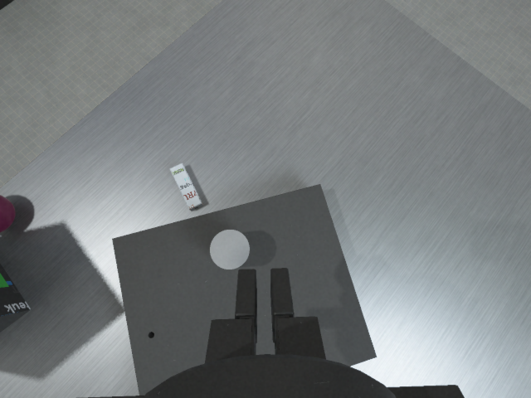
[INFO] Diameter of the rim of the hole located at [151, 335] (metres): 0.005 m
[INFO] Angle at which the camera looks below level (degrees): 78°
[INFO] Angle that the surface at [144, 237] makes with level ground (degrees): 0°
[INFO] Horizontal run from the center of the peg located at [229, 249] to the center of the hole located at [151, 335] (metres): 0.100 m
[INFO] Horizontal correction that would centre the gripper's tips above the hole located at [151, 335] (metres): 0.106 m
